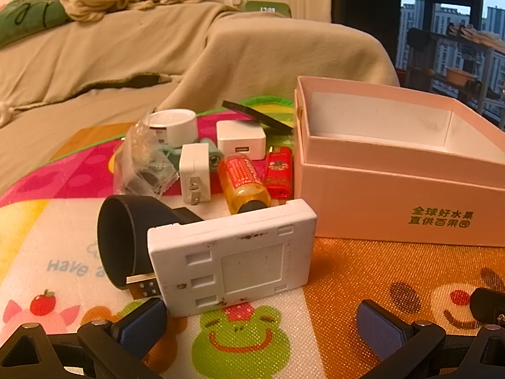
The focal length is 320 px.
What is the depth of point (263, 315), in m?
0.160
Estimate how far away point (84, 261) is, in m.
0.182
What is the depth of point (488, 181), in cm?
17.2
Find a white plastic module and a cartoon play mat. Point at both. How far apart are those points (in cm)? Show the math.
White plastic module: at (234, 258), depth ≈ 14.3 cm
Cartoon play mat: at (250, 339), depth ≈ 14.8 cm
Offset across the image ≈ 4.0 cm
Depth offset = 14.8 - 14.3 = 0.5 cm
Distance = √(offset across the image² + depth offset²) = √(4.0² + 0.5²) = 4.0 cm
